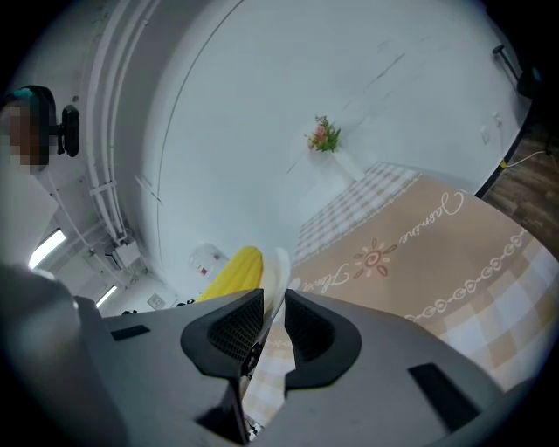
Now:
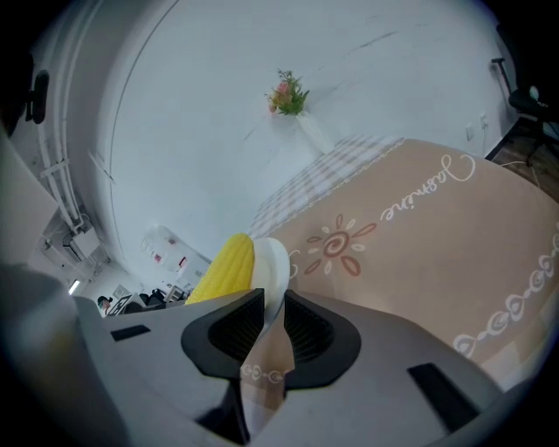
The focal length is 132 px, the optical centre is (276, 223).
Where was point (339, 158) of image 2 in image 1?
[370, 188]
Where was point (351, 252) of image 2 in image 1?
[382, 263]
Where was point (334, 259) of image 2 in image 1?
[372, 268]
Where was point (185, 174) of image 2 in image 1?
[234, 200]
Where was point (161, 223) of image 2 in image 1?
[207, 241]
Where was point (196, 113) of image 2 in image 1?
[244, 149]
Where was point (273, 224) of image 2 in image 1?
[321, 244]
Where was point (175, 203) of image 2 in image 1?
[224, 224]
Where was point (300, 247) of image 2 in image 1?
[349, 261]
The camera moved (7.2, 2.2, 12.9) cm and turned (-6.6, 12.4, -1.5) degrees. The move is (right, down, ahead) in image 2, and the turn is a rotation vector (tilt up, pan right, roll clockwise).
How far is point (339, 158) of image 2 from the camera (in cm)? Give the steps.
Same point in image 1: (370, 188)
Lens distortion: too large to triangulate
Depth by eye ≈ 39.5 cm
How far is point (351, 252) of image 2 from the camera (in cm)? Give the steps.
Same point in image 1: (382, 263)
Lens distortion: too large to triangulate
Depth by eye ≈ 15.2 cm
